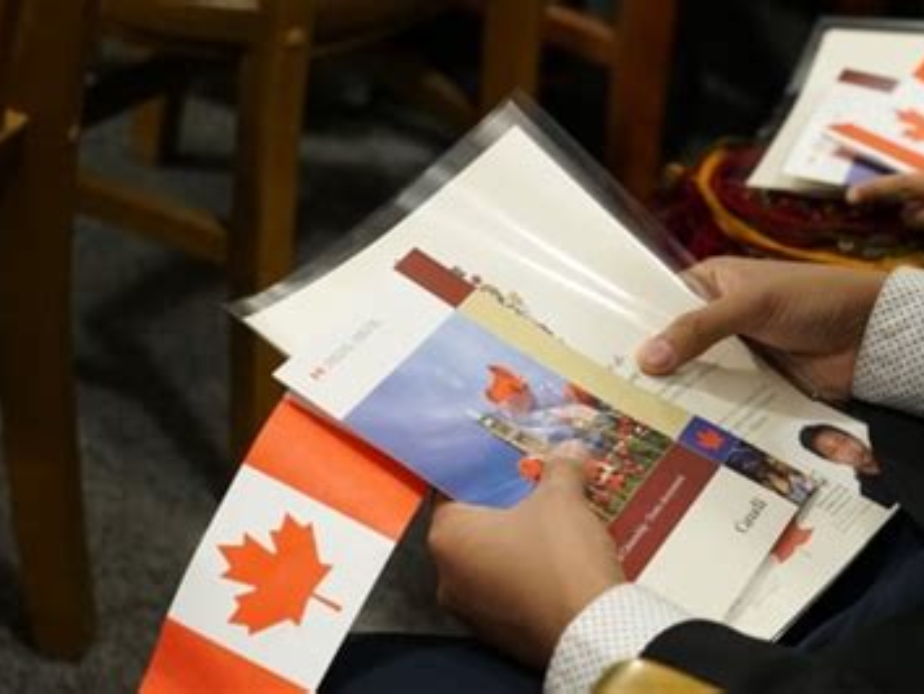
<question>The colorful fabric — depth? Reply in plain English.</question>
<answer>The photo places the colorful fabric at a depth of 161 cm.</answer>
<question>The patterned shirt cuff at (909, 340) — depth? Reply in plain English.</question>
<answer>The photo places the patterned shirt cuff at (909, 340) at a depth of 140 cm.</answer>
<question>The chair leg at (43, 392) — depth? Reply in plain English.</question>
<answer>The photo places the chair leg at (43, 392) at a depth of 176 cm.</answer>
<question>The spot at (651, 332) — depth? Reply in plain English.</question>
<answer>The photo places the spot at (651, 332) at a depth of 141 cm.</answer>
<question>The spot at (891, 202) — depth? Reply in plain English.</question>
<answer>The photo places the spot at (891, 202) at a depth of 161 cm.</answer>
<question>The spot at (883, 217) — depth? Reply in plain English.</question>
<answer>The photo places the spot at (883, 217) at a depth of 162 cm.</answer>
